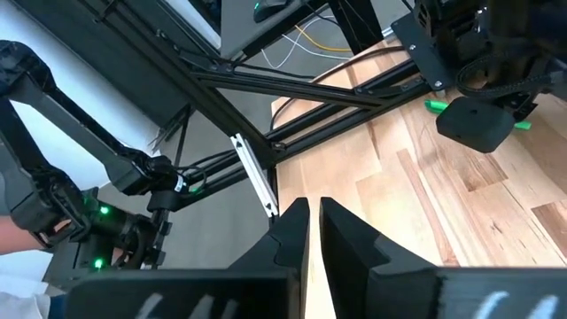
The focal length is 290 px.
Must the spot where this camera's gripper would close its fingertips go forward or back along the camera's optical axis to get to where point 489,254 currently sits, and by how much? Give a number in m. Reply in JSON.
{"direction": "forward", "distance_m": 0.197}

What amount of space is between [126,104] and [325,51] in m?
1.93

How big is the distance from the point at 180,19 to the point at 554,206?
3.12 meters

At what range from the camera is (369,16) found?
0.81 meters

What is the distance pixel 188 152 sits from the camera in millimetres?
2551

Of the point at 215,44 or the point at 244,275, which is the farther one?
the point at 215,44

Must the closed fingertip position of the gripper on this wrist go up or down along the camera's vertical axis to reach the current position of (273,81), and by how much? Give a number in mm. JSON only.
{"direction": "up", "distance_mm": 136}

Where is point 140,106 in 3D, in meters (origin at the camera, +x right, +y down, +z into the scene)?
(-1.427, -0.515, 2.756)

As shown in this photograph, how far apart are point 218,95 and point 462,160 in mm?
357

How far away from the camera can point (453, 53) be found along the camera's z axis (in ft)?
1.36

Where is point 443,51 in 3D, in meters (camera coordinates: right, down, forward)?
(0.234, -0.164, 0.431)

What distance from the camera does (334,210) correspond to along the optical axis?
0.301ft

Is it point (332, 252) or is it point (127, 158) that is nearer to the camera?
point (332, 252)

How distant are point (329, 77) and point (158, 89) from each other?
257.0cm

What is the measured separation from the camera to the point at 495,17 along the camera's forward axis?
0.784ft

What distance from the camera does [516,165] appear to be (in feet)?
1.10

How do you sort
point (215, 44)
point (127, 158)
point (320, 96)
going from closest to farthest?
1. point (320, 96)
2. point (127, 158)
3. point (215, 44)

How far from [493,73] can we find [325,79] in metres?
0.37

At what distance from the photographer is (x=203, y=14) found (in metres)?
3.06

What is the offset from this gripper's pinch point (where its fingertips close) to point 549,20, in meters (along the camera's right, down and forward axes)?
(0.173, -0.117, 0.092)

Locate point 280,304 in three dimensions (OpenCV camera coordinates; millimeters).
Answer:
(-1, 18, 36)

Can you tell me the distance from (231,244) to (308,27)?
1.90 metres

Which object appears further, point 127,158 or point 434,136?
point 127,158

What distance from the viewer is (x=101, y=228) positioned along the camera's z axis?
1.460 feet

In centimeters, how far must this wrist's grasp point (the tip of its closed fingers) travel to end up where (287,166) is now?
43.6

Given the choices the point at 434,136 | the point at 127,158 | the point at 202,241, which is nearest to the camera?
the point at 434,136

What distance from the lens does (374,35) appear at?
84.1cm
